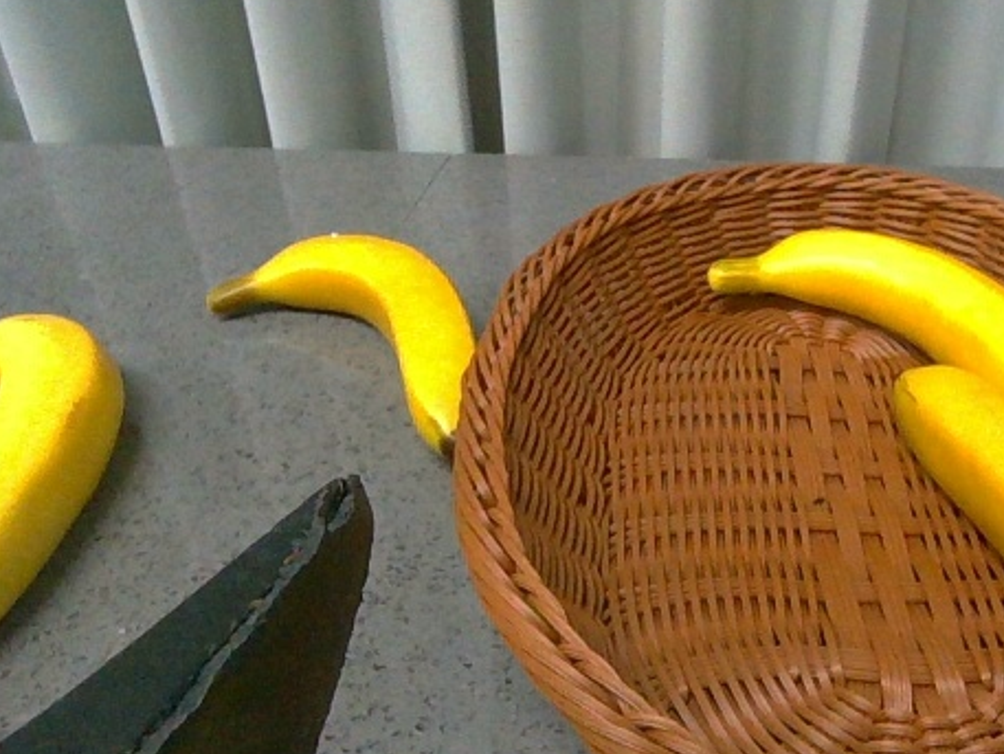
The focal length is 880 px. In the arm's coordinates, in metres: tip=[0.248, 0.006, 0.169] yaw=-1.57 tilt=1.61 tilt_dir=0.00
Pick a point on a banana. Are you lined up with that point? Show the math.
Banana: pixel (27, 469)
Going straight down, the gripper lands: below the image
Gap right in the image ≈ -0.209 m
Gap up in the image ≈ 0.149 m
Image right, in the arm's axes = (cos(yaw), sin(yaw)) = (cos(-1.57), sin(-1.57)) = (0.001, -1.000)
Image up, in the arm's axes = (-sin(yaw), cos(yaw)) = (1.000, 0.001)
Move = gap right * image right + gap up * image up = -0.209 * (0.001, -1.000) + 0.149 * (1.000, 0.001) = (0.149, 0.209) m
New position = tip + move = (0.248, 0.006) + (0.149, 0.209) = (0.397, 0.215) m
Distance to move = sqrt(0.149^2 + 0.209^2) = 0.257 m
Lined up (within 0.02 m)? 0.257 >= 0.02, so no
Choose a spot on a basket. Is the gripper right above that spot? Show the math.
Basket: pixel (721, 563)
Going straight down, the gripper lands: below the image
Gap right in the image ≈ 0.019 m
Gap up in the image ≈ 0.131 m
Image right, in the arm's axes = (cos(yaw), sin(yaw)) = (cos(-1.57), sin(-1.57)) = (0.001, -1.000)
Image up, in the arm's axes = (-sin(yaw), cos(yaw)) = (1.000, 0.001)
Move = gap right * image right + gap up * image up = 0.019 * (0.001, -1.000) + 0.131 * (1.000, 0.001) = (0.131, -0.019) m
New position = tip + move = (0.248, 0.006) + (0.131, -0.019) = (0.379, -0.013) m
Distance to move = sqrt(0.131^2 + (-0.019)^2) = 0.132 m
Lined up (within 0.02 m)? 0.132 >= 0.02, so no
